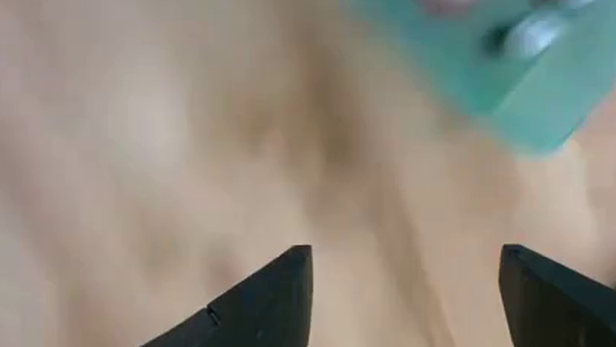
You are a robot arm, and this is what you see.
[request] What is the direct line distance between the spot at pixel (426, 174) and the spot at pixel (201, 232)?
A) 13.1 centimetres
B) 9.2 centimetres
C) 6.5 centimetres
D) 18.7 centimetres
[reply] A) 13.1 centimetres
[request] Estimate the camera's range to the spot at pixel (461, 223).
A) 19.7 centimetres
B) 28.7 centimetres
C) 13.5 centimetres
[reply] B) 28.7 centimetres
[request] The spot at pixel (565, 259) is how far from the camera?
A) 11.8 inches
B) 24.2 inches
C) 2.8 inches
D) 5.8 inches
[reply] A) 11.8 inches
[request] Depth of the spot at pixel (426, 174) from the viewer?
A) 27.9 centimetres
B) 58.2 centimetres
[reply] A) 27.9 centimetres
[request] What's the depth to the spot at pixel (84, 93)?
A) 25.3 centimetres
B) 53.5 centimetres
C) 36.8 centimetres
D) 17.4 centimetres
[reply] A) 25.3 centimetres
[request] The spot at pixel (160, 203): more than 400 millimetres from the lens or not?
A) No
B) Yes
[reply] A) No
